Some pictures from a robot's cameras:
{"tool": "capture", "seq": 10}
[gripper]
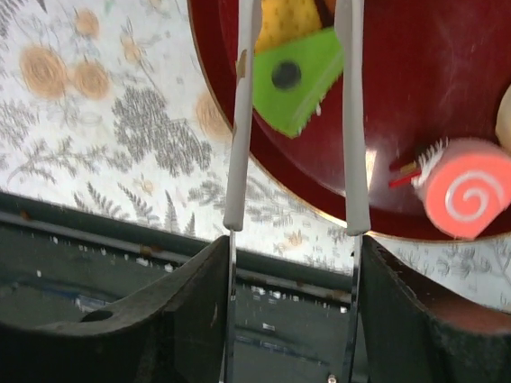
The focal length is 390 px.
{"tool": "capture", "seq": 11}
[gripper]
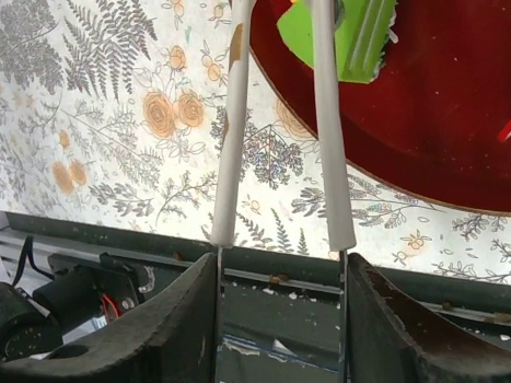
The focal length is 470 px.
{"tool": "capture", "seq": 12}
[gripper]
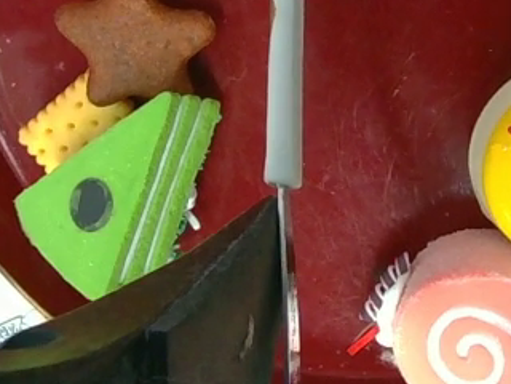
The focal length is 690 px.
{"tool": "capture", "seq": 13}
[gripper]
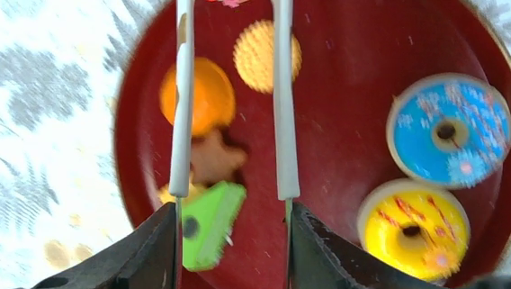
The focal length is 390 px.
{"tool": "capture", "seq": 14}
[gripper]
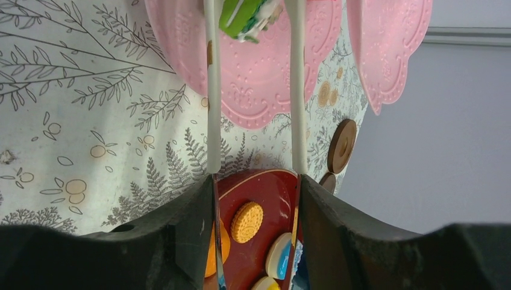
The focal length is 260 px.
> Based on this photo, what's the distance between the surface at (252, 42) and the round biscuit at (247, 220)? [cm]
The Euclidean distance from the surface at (252, 42) to the round biscuit at (247, 220) measures 18.5 centimetres.
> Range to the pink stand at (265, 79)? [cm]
In this image, the depth of the pink stand at (265, 79) is roughly 25.9 centimetres.
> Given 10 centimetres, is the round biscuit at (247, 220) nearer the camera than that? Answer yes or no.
No
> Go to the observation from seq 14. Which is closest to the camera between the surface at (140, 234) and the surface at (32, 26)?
Looking at the surface at (140, 234) and the surface at (32, 26), the camera sits closer to the surface at (140, 234).
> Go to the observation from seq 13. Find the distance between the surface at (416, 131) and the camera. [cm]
The surface at (416, 131) lies at roughly 24.4 centimetres from the camera.
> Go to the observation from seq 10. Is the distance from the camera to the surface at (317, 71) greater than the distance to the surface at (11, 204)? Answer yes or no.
No
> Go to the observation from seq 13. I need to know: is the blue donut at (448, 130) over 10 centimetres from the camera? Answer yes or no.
Yes
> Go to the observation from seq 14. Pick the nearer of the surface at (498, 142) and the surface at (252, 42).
From the camera's viewpoint, the closer of the surface at (498, 142) and the surface at (252, 42) is the surface at (252, 42).
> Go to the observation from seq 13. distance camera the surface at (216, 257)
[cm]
The distance from the camera to the surface at (216, 257) is 30.5 centimetres.
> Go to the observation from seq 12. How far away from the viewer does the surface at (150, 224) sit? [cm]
The distance from the camera to the surface at (150, 224) is 24.7 centimetres.
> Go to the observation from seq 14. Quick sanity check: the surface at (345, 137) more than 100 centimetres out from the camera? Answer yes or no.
No
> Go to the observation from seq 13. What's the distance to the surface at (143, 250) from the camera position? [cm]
The depth of the surface at (143, 250) is 9.2 centimetres.
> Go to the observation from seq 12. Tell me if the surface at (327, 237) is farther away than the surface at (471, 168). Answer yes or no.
Yes
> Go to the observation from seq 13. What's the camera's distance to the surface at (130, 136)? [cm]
The range from the camera to the surface at (130, 136) is 33.5 centimetres.
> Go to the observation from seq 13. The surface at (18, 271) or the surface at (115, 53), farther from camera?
Of the pair the surface at (18, 271) and the surface at (115, 53), the one farther out is the surface at (18, 271).
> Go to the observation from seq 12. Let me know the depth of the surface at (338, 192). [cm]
The range from the camera to the surface at (338, 192) is 25.7 centimetres.
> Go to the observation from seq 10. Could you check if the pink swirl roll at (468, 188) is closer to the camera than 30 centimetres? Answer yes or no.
Yes
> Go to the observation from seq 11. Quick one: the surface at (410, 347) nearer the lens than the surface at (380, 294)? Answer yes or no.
Yes
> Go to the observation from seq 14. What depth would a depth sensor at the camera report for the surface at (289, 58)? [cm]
Relative to the camera, the surface at (289, 58) sits at a depth of 28.1 centimetres.
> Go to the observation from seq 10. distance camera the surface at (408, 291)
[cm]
Looking through the camera, the surface at (408, 291) is about 8.5 centimetres away.
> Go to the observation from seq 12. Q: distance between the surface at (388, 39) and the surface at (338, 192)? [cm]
Measured in 3D, the distance from the surface at (388, 39) to the surface at (338, 192) is 6.1 centimetres.
